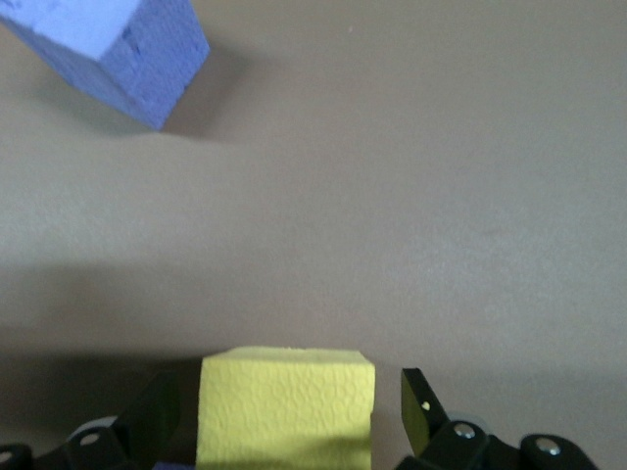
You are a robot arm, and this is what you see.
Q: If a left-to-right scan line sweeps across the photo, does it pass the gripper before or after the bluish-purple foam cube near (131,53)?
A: After
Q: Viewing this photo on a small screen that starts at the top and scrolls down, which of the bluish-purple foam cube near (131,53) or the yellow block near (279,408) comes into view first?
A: The bluish-purple foam cube
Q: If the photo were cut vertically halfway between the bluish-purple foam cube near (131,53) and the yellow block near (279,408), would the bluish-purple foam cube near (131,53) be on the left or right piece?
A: Left
